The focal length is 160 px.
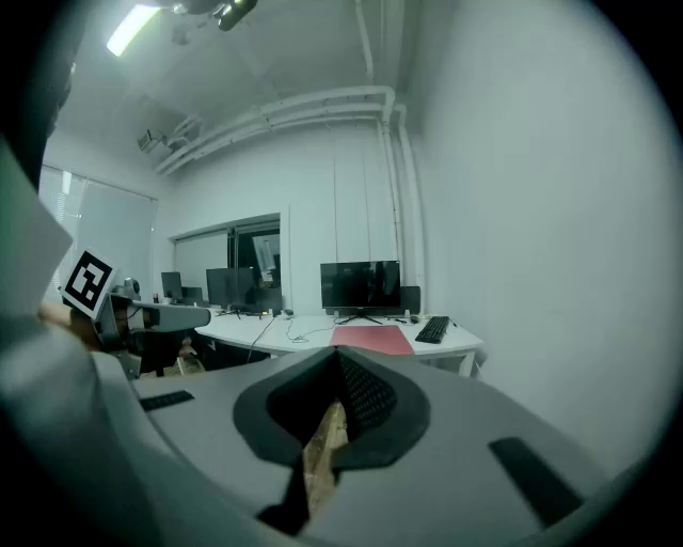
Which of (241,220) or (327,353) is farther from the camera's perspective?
(241,220)

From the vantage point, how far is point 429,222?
4.454 ft

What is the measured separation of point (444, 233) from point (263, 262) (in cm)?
196.2

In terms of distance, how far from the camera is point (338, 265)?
1.276 m

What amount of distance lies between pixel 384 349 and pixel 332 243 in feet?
3.412

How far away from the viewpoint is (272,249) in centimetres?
184.5

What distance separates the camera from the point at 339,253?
4.930ft

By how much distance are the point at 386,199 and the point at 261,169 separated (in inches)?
57.79

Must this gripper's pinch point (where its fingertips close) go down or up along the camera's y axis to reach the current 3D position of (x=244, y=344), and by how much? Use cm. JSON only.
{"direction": "down", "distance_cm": 41.6}

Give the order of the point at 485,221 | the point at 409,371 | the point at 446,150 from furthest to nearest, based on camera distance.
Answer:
the point at 446,150
the point at 485,221
the point at 409,371

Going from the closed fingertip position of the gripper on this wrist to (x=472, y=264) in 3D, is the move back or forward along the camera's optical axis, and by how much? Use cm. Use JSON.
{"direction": "forward", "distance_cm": 79.2}

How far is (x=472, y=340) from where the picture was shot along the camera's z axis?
731 millimetres

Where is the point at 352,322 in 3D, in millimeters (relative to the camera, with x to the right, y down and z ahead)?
(102, 416, 1235)

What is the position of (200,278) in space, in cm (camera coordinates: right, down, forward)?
(-198.7, 12.9, 188.5)

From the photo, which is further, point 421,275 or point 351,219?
point 351,219

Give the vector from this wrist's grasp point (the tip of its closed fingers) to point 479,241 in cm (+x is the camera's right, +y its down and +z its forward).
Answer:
(87.2, -22.2, 70.4)

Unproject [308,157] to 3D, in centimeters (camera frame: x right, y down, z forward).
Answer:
(-33.6, -122.4, 155.4)

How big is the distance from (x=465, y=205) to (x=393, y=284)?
30.74 inches

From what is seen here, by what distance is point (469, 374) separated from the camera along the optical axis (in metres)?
0.702

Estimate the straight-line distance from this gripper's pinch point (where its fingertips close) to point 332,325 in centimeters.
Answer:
113.6

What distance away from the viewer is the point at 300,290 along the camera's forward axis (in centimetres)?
154.2

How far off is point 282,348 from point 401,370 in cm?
93.6

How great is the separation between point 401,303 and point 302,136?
2121 mm

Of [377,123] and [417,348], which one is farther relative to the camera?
[377,123]

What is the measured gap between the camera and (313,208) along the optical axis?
1.539 m

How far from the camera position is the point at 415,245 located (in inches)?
52.77

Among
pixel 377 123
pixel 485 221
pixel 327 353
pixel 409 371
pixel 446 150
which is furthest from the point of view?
pixel 377 123
